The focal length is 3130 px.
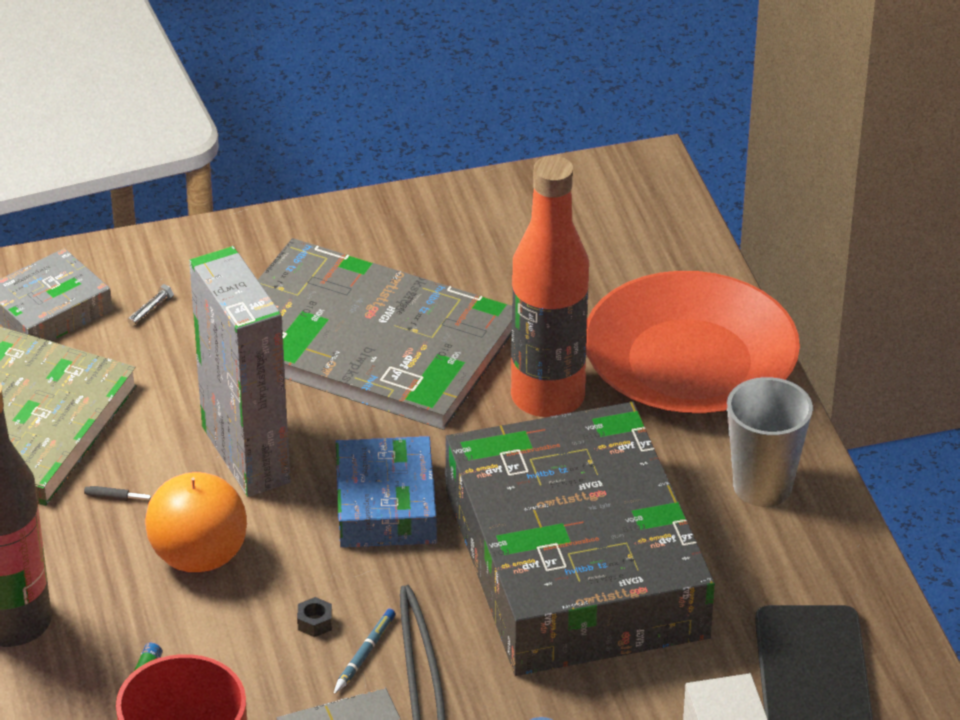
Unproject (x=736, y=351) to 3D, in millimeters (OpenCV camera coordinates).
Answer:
(211, -7, 2575)

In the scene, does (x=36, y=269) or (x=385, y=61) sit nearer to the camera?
(x=36, y=269)

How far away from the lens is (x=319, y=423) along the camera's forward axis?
8.247ft

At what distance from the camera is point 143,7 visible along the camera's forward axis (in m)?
3.663

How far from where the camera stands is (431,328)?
2.576m

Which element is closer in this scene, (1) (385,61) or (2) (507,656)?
(2) (507,656)

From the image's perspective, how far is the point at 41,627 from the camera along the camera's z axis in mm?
2334

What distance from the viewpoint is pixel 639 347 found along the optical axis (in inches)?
101.51

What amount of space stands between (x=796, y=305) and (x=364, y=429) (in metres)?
1.360

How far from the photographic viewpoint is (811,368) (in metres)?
3.764

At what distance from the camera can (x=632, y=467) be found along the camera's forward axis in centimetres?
238.9

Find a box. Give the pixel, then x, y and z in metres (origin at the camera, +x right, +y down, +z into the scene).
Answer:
(240,370), at (-0.181, 0.008, 2.361)

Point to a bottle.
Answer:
(550, 300)

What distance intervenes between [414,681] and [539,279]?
13.36 inches

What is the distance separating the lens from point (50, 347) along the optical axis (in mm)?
2551

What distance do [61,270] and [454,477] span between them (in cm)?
42.3

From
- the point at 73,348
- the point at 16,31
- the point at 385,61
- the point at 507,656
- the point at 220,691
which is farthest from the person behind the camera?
the point at 385,61

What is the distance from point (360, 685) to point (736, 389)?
37.7 cm

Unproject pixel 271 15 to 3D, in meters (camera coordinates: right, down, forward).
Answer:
(-0.296, -0.489, 4.446)
